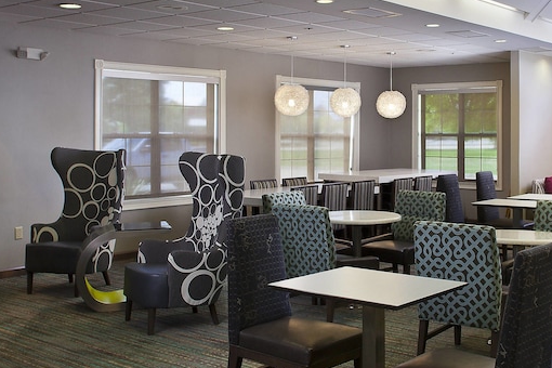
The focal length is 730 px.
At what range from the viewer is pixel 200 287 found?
5.66 metres

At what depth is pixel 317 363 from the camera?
3.59 m

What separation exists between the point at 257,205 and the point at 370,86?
5.03 meters

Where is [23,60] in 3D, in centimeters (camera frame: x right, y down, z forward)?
(-260, -130, 787)

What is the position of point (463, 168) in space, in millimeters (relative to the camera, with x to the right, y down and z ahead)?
(3056, -248, 11672)

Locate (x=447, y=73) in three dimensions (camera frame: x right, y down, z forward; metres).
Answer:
(2.81, -1.82, 11.69)

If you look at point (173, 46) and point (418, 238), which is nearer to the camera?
point (418, 238)

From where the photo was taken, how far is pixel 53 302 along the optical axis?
6698 mm

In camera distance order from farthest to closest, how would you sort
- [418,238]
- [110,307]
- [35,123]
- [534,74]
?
1. [534,74]
2. [35,123]
3. [110,307]
4. [418,238]

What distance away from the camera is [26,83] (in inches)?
311

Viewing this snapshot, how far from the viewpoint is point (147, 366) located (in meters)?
4.82

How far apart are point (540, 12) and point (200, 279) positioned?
5.35 m

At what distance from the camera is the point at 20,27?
782 cm

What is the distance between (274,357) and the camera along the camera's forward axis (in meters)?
3.73

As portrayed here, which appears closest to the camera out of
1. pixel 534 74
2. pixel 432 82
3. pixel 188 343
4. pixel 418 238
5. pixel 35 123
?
pixel 418 238

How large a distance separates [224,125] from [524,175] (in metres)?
4.17

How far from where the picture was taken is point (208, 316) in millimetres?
6100

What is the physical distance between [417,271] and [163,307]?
6.92 feet

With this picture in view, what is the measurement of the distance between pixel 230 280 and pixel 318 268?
5.65 feet

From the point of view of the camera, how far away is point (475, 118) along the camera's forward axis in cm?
1149

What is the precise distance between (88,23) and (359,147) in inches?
219

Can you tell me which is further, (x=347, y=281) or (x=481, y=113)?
(x=481, y=113)

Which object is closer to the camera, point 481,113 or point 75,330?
point 75,330
